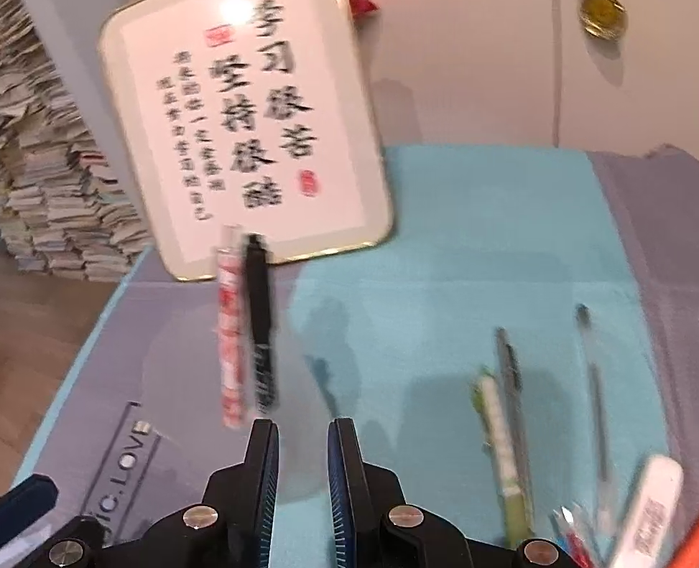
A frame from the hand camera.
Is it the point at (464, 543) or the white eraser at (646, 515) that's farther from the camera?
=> It would be the white eraser at (646, 515).
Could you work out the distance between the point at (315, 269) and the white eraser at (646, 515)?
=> Just about 279 mm.
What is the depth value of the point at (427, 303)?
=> About 298 mm.
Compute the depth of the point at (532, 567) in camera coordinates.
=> Somewhere near 61 mm.
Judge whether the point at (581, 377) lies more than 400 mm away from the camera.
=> No
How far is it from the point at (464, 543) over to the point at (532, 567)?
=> Close to 14 mm.
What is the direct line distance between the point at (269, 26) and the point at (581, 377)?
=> My estimate is 315 mm.
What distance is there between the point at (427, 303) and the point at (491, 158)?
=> My estimate is 191 mm.
